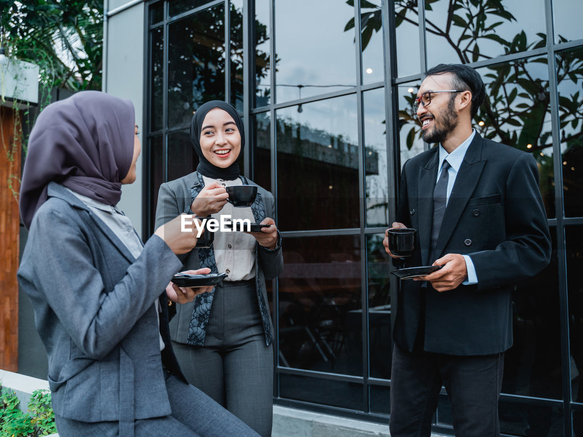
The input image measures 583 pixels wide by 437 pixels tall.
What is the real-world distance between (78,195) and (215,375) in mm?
1055

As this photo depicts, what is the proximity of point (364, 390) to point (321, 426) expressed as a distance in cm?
38

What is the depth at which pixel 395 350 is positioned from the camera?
211cm

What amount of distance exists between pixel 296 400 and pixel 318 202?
153 cm

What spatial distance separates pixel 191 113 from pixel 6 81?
2326 millimetres

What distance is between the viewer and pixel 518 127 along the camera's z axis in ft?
9.94

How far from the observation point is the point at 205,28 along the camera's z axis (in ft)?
14.8

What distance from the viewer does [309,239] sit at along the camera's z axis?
3905 millimetres

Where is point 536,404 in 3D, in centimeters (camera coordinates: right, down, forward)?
(140, 107, 289)

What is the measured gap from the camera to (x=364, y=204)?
3.61 m

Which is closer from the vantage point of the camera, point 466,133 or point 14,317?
point 466,133

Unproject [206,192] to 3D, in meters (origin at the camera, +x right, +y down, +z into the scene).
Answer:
(-0.27, -0.08, 1.54)

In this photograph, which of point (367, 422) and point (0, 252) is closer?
point (367, 422)

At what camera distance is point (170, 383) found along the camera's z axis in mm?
1529

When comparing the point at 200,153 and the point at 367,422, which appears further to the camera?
the point at 367,422

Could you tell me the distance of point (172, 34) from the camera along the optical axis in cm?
472

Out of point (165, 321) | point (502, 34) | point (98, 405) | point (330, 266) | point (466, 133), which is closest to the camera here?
point (98, 405)

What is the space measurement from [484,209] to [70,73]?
312 inches

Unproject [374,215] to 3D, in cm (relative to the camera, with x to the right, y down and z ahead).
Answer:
(59, -2, 357)

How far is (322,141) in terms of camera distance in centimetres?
394

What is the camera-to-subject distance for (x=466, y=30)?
323 cm

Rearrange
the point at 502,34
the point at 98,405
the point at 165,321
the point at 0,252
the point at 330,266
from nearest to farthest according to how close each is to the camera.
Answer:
the point at 98,405, the point at 165,321, the point at 502,34, the point at 330,266, the point at 0,252

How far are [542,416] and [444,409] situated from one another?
638 mm
